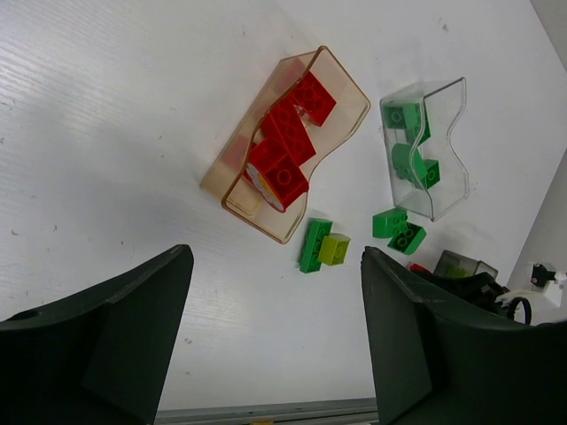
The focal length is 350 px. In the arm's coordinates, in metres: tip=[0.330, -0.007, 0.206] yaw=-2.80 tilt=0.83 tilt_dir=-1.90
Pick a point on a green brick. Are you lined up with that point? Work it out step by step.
Green brick: pixel (320, 227)
Going straight down, the gripper lands at: (155, 185)
Offset right in the image ≈ 0.178 m
Offset up in the image ≈ -0.064 m
Image right, in the arm's axes = (cos(yaw), sin(yaw)) = (cos(-2.80), sin(-2.80)) = (-0.942, -0.335)
Image up, in the arm's axes = (-sin(yaw), cos(yaw)) = (0.335, -0.942)
Move = offset right × image right + offset up × image up = 0.178 × (-0.942, -0.335) + (-0.064) × (0.335, -0.942) = (-0.189, 0.001) m
Target = tip + move = (0.330, -0.007) + (-0.189, 0.001) = (0.141, -0.006) m
Distance to move = √((-0.189)² + 0.001²) = 0.189 m
Lined up (within 0.02 m)? 0.189 ≥ 0.02, so no
